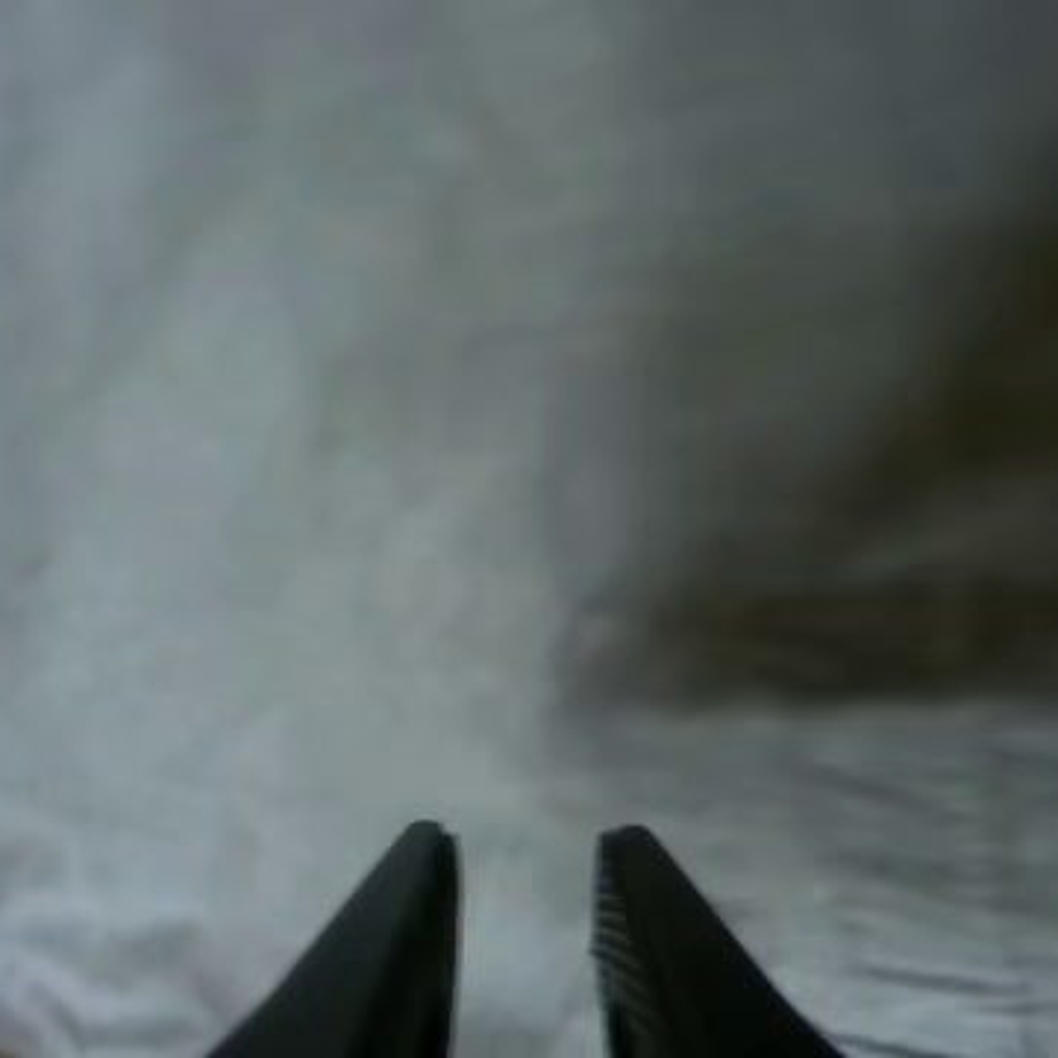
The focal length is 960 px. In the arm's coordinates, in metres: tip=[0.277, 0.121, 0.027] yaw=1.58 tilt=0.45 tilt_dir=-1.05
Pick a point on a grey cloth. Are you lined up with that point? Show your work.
Grey cloth: pixel (180, 442)
Where the gripper would land: (638, 637)
Gap right in the image ~ -0.071 m
Gap up in the image ~ 0.011 m
Image right, in the arm's axes = (cos(yaw), sin(yaw)) = (cos(1.58), sin(1.58)) = (-0.009, 1.000)
Image up, in the arm's axes = (-sin(yaw), cos(yaw)) = (-1.000, -0.009)
Move = gap right * image right + gap up * image up = -0.071 * (-0.009, 1.000) + 0.011 * (-1.000, -0.009) = (-0.010, -0.071) m
New position = tip + move = (0.277, 0.121) + (-0.010, -0.071) = (0.267, 0.050) m
Distance to move = sqrt((-0.010)**2 + (-0.071)**2) = 0.072 m
Lined up (within 0.02 m)? 0.072 >= 0.02, so no
